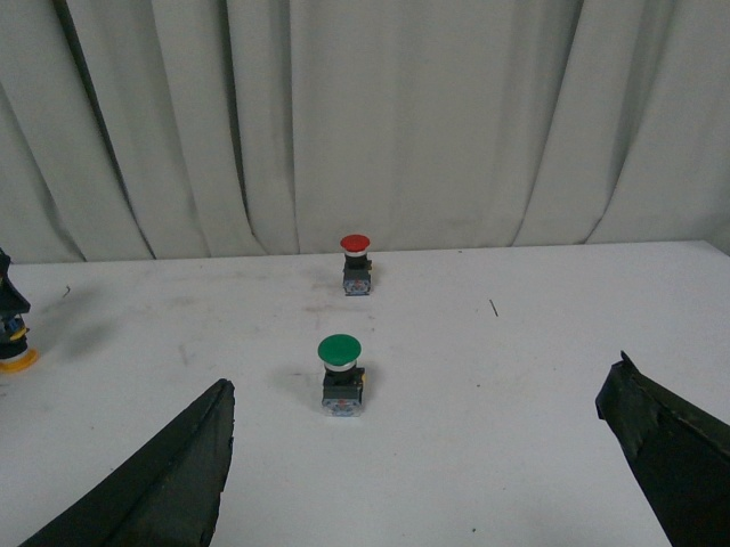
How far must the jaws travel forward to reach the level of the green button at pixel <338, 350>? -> 24 centimetres from the fingertips.
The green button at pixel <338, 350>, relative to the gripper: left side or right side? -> Left for the green button at pixel <338, 350>.
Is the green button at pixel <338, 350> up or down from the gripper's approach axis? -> The gripper should go down.
